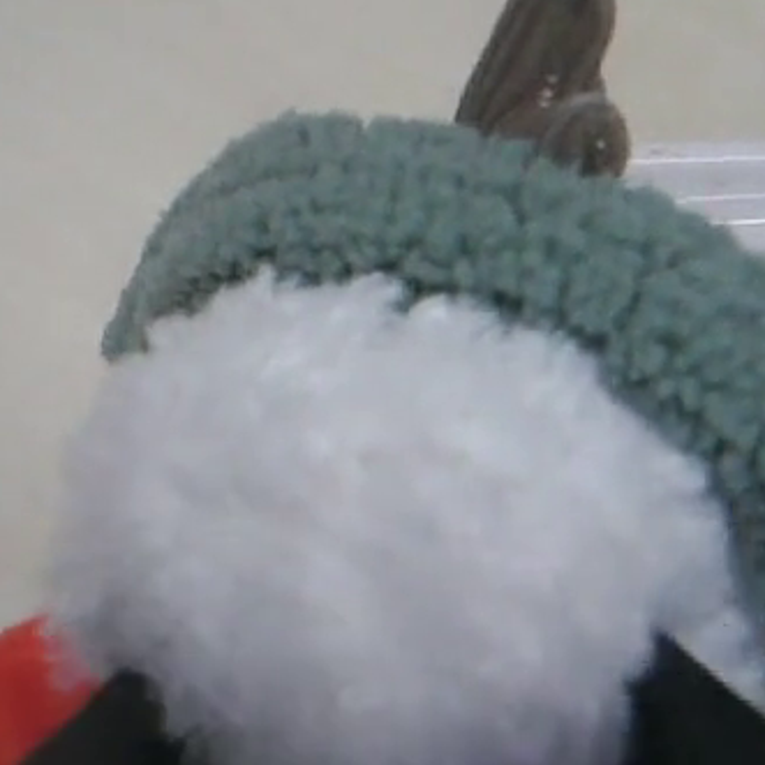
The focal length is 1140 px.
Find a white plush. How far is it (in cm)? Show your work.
Pixel: (382, 537)
Opposite edges: (173, 727), (726, 543)
Size in pixels = sqrt((726 - 173)^2 + (727 - 543)^2) = 583 px
True size: about 5.4 cm
Distance = focal length * true size / size in pixels = 1140 * 5.4 / 583 = 10.6 cm
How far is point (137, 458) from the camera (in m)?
0.11
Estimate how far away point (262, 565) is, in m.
0.10
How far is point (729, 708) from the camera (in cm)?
9.2
